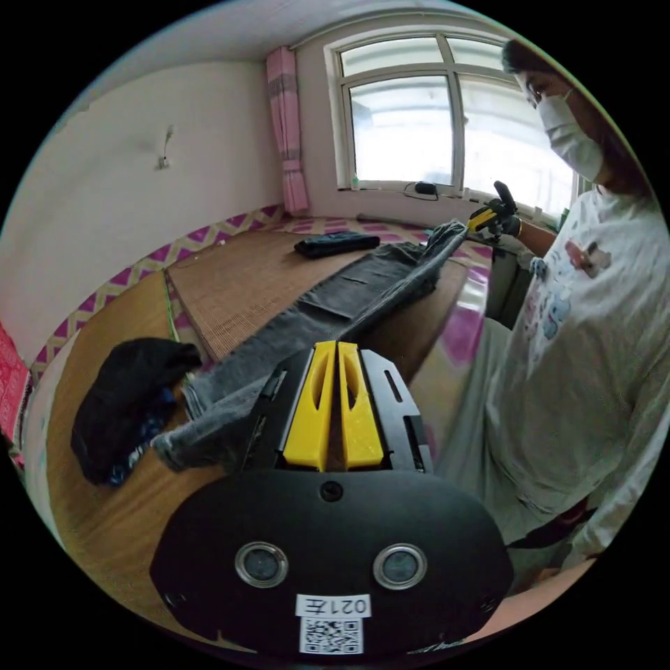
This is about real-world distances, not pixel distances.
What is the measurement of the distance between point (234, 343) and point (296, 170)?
224.2cm

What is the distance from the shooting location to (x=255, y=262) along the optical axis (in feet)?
3.26

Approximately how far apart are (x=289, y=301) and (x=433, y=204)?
1545 mm

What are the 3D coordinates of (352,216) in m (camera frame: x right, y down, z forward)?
(0.137, -1.276, 1.811)

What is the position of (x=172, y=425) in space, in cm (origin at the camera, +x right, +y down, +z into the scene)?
(-36.6, 18.6, 31.3)

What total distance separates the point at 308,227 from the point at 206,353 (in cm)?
155.8

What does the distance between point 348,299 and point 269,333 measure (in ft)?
0.84

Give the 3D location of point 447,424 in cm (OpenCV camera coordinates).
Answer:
(20.9, 16.3, 32.7)

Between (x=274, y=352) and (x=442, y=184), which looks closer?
(x=274, y=352)

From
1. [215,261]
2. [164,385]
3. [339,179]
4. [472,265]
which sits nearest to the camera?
[164,385]

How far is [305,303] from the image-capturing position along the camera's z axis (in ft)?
1.97

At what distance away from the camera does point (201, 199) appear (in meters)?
1.40

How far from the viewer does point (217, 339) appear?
51.8 centimetres

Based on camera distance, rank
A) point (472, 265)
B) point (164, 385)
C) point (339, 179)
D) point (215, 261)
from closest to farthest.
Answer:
point (164, 385) → point (472, 265) → point (215, 261) → point (339, 179)

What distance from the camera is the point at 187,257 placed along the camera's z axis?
145.6cm

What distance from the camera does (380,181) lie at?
1.50 meters

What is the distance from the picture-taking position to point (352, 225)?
1.55 meters

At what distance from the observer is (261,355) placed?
46.1cm

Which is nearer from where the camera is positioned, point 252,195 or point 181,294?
point 181,294

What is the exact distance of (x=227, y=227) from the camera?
174.9 centimetres

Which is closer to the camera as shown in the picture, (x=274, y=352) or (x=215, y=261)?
(x=274, y=352)

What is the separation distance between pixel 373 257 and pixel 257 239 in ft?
3.78

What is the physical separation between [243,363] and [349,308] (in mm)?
324
